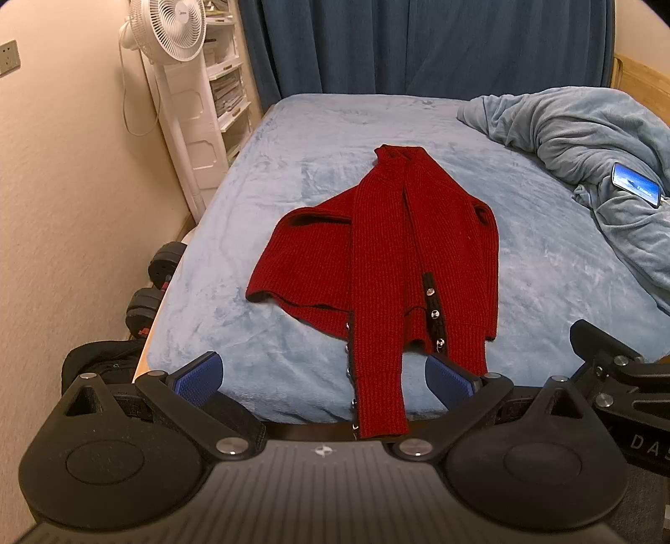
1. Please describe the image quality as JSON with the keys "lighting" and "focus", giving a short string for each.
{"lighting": "moderate indoor light", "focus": "mostly sharp"}
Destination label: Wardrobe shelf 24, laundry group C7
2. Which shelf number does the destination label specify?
Shelf 24
3. I want to know how far the small red knitted cardigan at column 385, row 251 is from the camera.
20.5 inches.
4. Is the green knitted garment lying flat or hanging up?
The knitted garment is red rather than green, and it is lying on the bed.
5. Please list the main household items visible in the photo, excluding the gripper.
Bed, knitted garment, blanket, phone, fan, shelving, curtain, dumbbell, black bag
